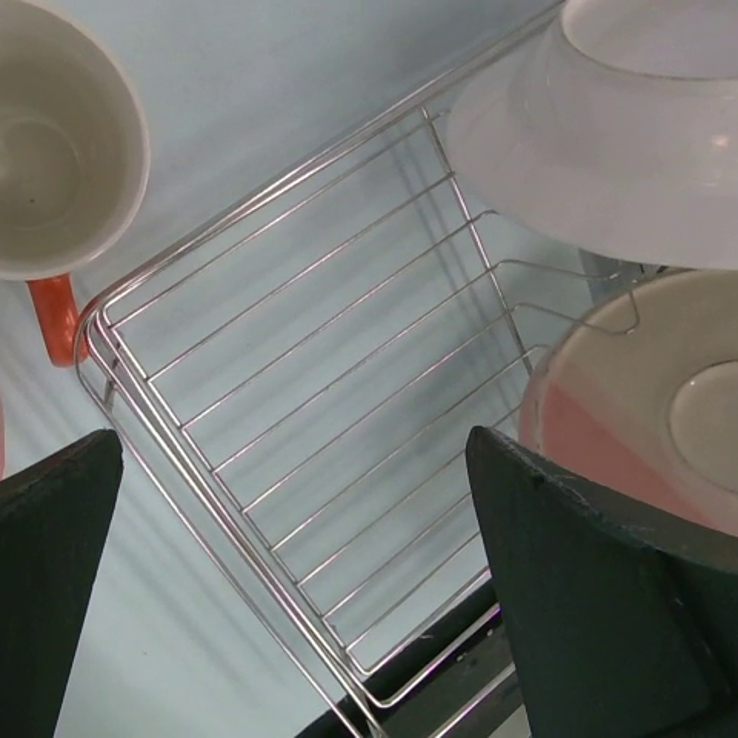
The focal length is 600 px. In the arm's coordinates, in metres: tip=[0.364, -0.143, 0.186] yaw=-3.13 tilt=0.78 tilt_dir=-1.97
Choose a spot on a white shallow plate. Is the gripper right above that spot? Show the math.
White shallow plate: pixel (626, 137)
Spot straight below the gripper: (169, 352)
Offset right in the image ≈ 0.146 m
Offset up in the image ≈ 0.089 m
Image right, in the arm's axes = (cos(yaw), sin(yaw)) = (cos(-3.13), sin(-3.13)) = (-1.000, -0.012)
Image up, in the arm's axes = (-sin(yaw), cos(yaw)) = (0.012, -1.000)
Move = offset right × image right + offset up × image up = 0.146 × (-1.000, -0.012) + 0.089 × (0.012, -1.000) = (-0.145, -0.091) m
Target = tip + move = (0.364, -0.143) + (-0.145, -0.091) = (0.219, -0.234) m
Distance to move = √((-0.145)² + (-0.091)²) = 0.171 m
Lined up (within 0.02 m)? 0.171 ≥ 0.02, so no
